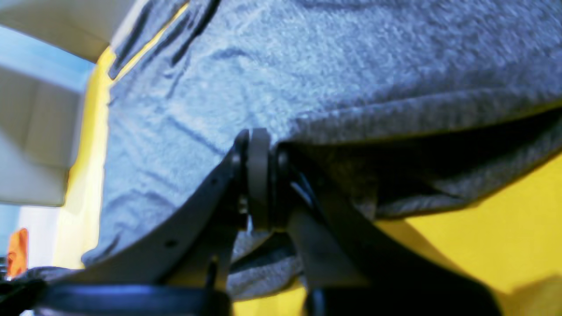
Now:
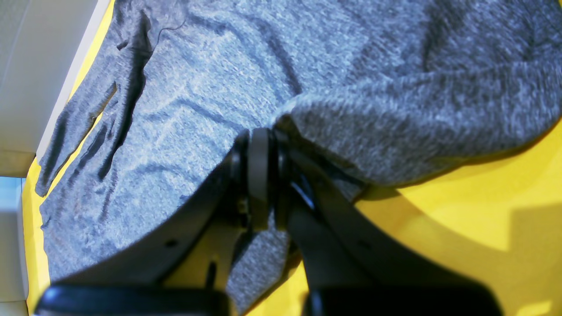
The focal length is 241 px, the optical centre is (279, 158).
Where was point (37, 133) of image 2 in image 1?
[115, 23]
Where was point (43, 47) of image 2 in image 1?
out of view
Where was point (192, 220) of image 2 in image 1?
on the gripper
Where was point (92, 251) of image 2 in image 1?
[153, 125]
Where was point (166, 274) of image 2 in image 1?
on the gripper
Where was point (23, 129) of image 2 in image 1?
[104, 15]
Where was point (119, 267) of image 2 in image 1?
on the gripper
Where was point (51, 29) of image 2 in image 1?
out of view
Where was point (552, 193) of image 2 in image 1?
out of view
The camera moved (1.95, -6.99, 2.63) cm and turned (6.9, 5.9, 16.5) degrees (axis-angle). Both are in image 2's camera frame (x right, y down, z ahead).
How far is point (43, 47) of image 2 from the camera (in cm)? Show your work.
Same point in image 1: out of view, so can't triangulate
Depth ~ 43.8 cm
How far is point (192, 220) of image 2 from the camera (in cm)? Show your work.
Same point in image 1: it moves with the camera, so can't triangulate
Depth ~ 6.6 cm
